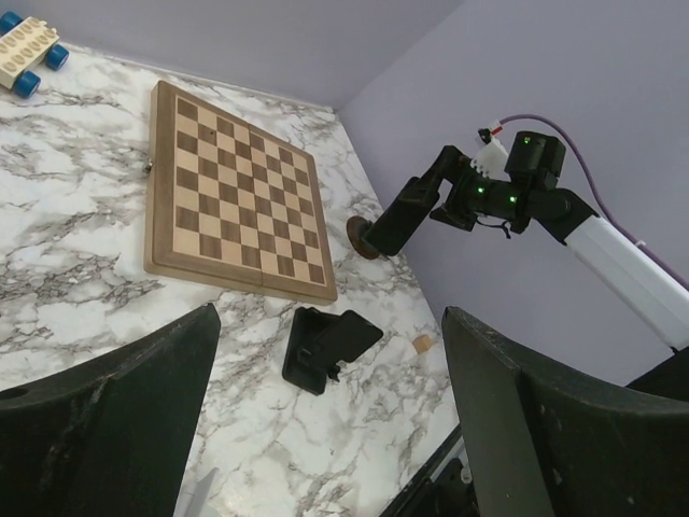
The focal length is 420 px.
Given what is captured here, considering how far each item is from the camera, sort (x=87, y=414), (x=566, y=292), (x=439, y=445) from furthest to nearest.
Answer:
(x=566, y=292) → (x=439, y=445) → (x=87, y=414)

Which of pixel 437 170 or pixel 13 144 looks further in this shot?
pixel 437 170

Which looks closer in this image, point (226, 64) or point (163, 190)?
point (163, 190)

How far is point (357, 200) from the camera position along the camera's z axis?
872 millimetres

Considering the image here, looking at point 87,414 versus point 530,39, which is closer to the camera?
point 87,414

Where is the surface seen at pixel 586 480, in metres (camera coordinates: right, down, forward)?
(0.036, 0.032, 0.062)

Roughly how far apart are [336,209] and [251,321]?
0.328 metres

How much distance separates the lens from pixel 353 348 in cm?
55.0

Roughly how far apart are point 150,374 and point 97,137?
0.504 m

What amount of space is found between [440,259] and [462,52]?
16.39 inches

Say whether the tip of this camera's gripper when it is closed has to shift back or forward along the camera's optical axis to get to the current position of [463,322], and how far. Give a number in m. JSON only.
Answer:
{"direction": "back", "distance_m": 0.023}

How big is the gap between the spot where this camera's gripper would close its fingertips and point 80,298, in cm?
36.5

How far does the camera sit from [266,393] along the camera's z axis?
51.9cm

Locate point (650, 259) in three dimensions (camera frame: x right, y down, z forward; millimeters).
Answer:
(362, -6, 498)

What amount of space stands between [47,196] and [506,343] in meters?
0.483

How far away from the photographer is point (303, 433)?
1.747ft

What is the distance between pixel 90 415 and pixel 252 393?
1.480ft

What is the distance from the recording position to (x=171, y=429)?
111mm

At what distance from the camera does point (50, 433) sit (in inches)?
2.62

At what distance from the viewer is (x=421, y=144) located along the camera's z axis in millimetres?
900

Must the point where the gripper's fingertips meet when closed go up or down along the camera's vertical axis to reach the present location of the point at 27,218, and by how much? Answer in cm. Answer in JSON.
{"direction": "up", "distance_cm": 6.3}

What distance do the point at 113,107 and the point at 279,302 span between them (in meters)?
0.331

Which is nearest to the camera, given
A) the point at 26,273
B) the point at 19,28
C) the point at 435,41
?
the point at 26,273

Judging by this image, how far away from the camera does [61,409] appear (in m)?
0.069

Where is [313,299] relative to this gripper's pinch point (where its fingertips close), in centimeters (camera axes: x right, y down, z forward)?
(-4.4, 3.5, 48.0)

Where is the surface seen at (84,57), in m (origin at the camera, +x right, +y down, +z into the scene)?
(-0.336, -0.263, 0.533)

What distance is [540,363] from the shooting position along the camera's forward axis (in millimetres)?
92
